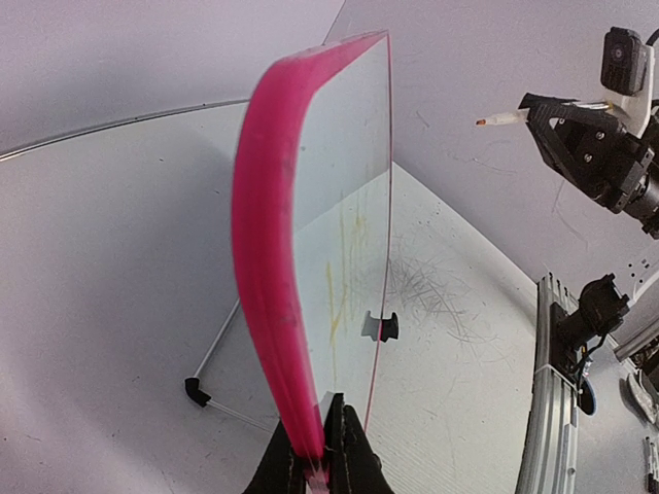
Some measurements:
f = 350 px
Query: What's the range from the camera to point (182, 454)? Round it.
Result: about 8in
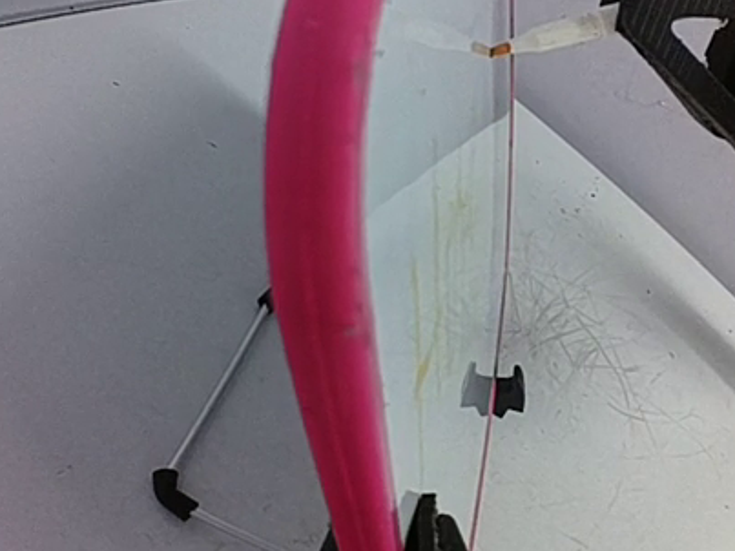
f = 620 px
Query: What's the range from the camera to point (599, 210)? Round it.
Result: about 26in
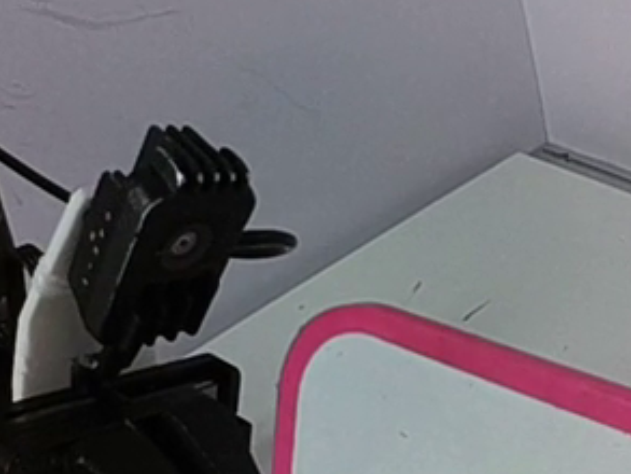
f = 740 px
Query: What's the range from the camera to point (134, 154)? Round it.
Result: about 22in
